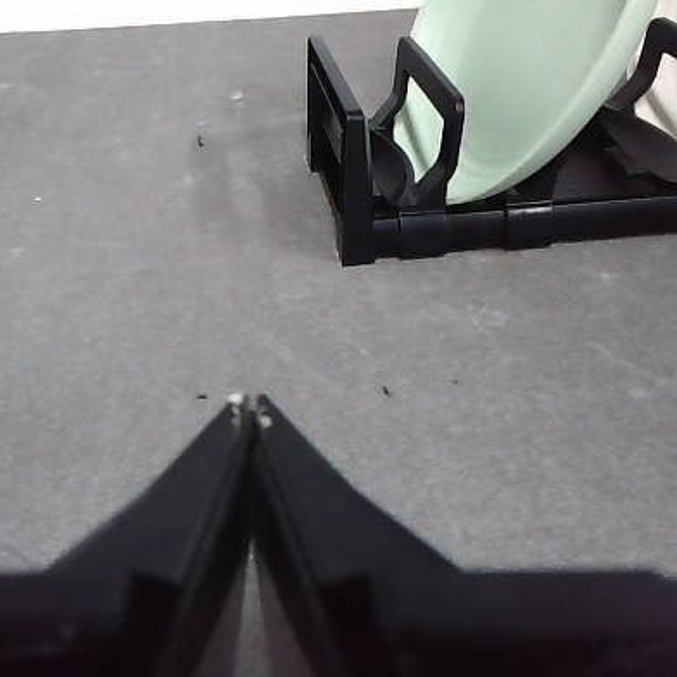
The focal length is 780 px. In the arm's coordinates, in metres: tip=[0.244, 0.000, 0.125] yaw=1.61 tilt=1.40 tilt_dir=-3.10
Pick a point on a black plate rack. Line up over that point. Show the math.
Black plate rack: pixel (626, 180)
Where the gripper would land: below the picture
Error right in the picture ≈ 0.201 m
Error up in the picture ≈ 0.298 m
Picture right, in the arm's axes = (cos(yaw), sin(yaw)) = (cos(1.61), sin(1.61)) = (-0.039, 0.999)
Picture up, in the arm's axes = (-sin(yaw), cos(yaw)) = (-0.999, -0.039)
Move = error right · picture right + error up · picture up = 0.201 · (-0.039, 0.999) + 0.298 · (-0.999, -0.039) = (-0.306, 0.189) m
New position = tip + move = (0.244, 0.000) + (-0.306, 0.189) = (-0.062, 0.189) m
Length of the move = √((-0.306)² + 0.189²) = 0.360 m
Lined up already (within 0.02 m)? 0.360 ≥ 0.02, so no
